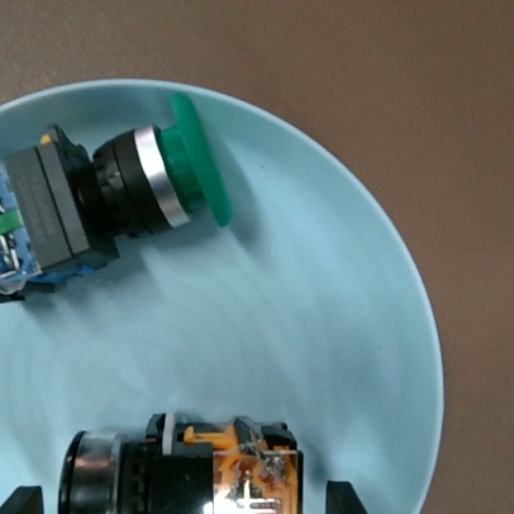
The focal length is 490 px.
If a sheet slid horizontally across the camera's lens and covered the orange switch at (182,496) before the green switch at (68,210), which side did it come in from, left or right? right
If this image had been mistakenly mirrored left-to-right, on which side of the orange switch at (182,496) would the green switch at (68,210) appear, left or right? right
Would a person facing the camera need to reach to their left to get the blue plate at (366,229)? yes
